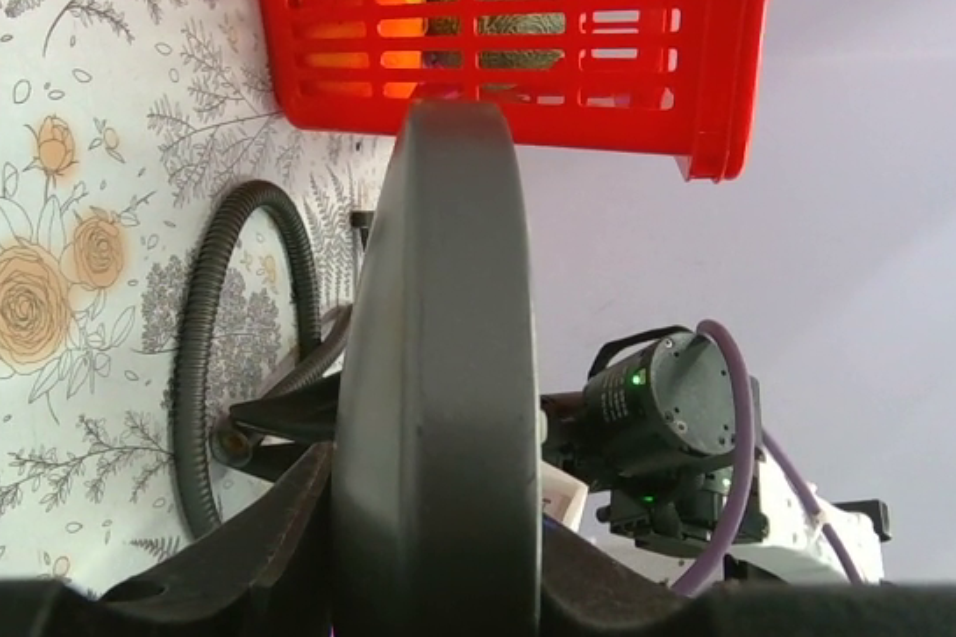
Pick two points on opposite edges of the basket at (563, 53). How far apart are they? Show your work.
Real size ≈ 24.2 cm
Edges: (271, 65), (760, 65)
Size in pixels = 760 - 271 = 489 px
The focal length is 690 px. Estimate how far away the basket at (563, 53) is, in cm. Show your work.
Depth = focal length · real size / size in pixels = 690 · 24.2 / 489 = 34.1 cm
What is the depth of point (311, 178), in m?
0.44
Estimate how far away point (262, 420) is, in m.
0.33
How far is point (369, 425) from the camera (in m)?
0.09
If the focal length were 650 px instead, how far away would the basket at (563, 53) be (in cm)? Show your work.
Depth = focal length · real size / size in pixels = 650 · 24.2 / 489 = 32.2 cm
